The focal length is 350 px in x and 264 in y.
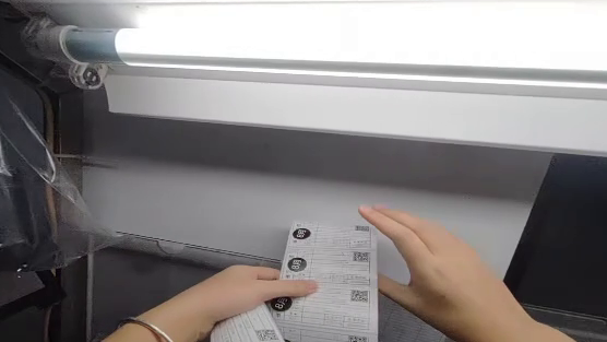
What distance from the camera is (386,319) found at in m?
0.404

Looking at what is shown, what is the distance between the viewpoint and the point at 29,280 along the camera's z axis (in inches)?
14.13

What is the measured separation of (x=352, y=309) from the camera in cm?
28.7

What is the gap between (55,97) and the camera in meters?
0.395

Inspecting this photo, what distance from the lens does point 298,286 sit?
0.962ft

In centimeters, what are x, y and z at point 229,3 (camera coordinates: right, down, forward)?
(-4.1, -11.6, 19.3)

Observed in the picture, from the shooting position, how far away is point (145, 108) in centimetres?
29.2

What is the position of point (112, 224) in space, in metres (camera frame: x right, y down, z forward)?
(-0.263, 0.097, 0.440)

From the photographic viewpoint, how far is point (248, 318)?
0.252m

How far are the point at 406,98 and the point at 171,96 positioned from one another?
188 mm

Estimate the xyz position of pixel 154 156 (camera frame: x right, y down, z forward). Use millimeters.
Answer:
(-193, -25, 432)

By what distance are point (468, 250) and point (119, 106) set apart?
33.3 centimetres

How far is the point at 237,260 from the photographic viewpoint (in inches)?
16.59

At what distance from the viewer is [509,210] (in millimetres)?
399
